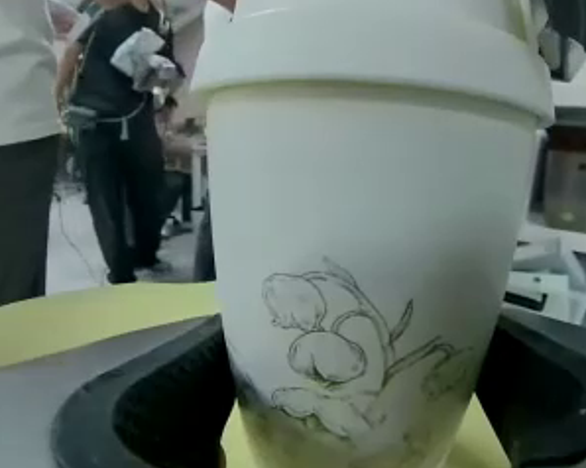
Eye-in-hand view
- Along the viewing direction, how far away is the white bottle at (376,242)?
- Around 7.4 centimeters
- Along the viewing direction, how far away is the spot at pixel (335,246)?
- Around 7.7 centimeters
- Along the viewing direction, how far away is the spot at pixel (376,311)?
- Around 8.2 centimeters
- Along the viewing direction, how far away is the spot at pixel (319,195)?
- Around 7.4 centimeters
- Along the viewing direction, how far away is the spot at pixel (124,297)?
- Around 29.4 centimeters
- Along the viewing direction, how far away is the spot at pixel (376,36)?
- Around 5.5 centimeters
